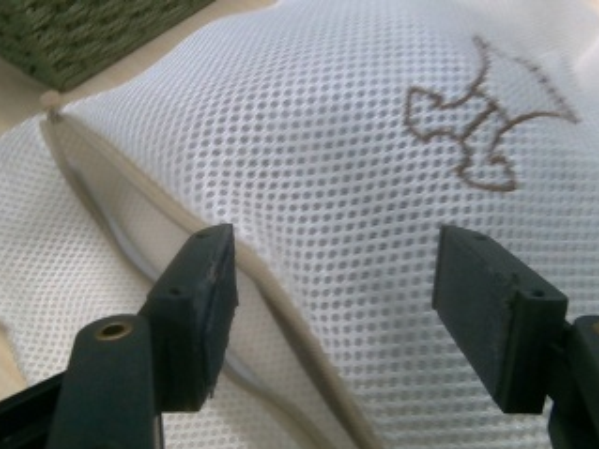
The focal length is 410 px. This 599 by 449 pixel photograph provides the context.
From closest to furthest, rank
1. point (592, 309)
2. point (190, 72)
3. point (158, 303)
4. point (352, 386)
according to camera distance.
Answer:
1. point (158, 303)
2. point (352, 386)
3. point (592, 309)
4. point (190, 72)

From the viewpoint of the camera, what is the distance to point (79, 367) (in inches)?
2.29

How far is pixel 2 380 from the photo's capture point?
0.638ft

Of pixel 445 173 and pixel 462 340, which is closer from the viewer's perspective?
pixel 462 340

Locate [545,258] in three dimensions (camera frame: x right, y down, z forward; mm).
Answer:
(86, 12, 143)

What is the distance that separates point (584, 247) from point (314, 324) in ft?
0.34

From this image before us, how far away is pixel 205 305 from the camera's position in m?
0.07

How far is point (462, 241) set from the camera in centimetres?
9.2

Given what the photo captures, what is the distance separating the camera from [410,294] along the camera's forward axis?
12.1 cm

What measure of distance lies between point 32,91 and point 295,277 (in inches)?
11.57

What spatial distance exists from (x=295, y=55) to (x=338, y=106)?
3.7cm

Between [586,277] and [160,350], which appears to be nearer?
[160,350]

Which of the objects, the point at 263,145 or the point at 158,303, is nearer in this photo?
the point at 158,303

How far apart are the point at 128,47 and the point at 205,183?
256 mm

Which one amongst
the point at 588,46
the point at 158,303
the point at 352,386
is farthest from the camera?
the point at 588,46

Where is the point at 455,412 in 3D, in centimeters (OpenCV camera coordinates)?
(3.9, 4.7, 10.2)

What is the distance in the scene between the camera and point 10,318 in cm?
19.3

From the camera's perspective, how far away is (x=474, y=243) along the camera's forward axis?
0.09 meters

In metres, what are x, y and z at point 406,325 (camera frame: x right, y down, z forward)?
(0.031, 0.029, 0.117)

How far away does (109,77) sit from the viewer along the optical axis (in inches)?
12.62

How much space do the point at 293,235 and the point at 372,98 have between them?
0.214 ft

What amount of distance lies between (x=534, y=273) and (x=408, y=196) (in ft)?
0.21

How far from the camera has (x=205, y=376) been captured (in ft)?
0.24
